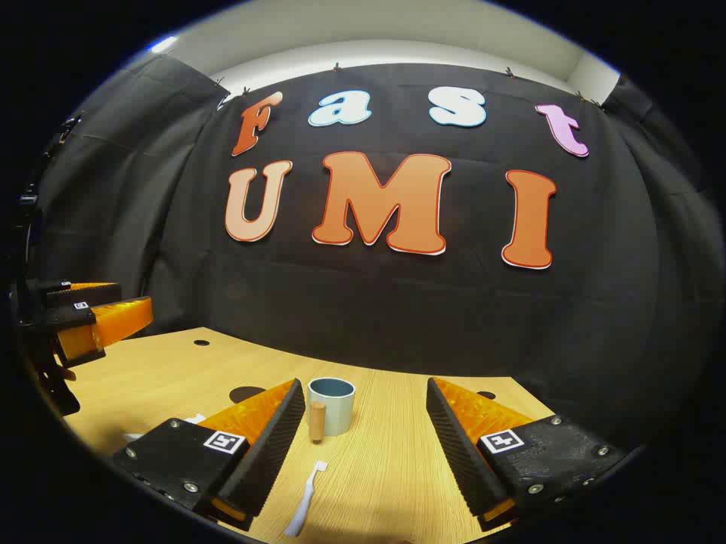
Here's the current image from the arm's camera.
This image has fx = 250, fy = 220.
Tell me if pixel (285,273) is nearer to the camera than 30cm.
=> No.
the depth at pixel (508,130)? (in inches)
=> 20.5in.
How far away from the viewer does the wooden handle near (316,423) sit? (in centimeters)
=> 27.6cm.
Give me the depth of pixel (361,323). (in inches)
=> 25.5in.
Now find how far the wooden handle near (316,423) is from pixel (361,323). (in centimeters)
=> 38.8cm.
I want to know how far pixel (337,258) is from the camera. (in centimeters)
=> 64.7cm.
